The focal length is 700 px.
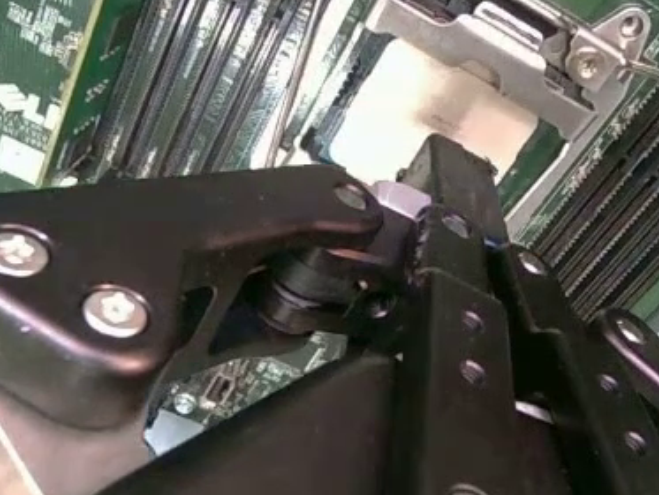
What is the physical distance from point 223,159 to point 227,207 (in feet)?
0.337

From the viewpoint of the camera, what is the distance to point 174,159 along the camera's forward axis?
197mm

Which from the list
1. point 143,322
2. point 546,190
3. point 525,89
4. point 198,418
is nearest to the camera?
point 143,322

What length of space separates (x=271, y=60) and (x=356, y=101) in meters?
0.024

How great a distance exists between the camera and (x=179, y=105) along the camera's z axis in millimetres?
187

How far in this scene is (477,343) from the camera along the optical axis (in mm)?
87

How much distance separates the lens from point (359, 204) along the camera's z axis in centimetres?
11.6

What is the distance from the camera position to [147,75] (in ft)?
0.600

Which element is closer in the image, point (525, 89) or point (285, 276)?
point (285, 276)

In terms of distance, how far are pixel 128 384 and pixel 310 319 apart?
45 mm

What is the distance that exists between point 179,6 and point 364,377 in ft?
0.403

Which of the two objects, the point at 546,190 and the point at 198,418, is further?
the point at 198,418

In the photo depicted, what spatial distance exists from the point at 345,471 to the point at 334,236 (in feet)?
0.145

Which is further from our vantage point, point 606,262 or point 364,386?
point 606,262

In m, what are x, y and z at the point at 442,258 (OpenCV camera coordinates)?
(0.018, 0.002, 0.108)

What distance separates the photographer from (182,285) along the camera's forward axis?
0.264ft

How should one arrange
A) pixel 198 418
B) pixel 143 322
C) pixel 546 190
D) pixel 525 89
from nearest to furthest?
1. pixel 143 322
2. pixel 525 89
3. pixel 546 190
4. pixel 198 418

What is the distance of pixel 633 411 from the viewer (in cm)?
8.9

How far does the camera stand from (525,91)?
15.9cm

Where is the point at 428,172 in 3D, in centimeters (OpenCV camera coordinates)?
(2.1, -1.6, 14.5)

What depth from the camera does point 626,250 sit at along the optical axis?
0.641 ft

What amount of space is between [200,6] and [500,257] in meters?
0.099

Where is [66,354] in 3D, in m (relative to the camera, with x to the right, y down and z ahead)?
(-0.024, 0.010, 0.066)
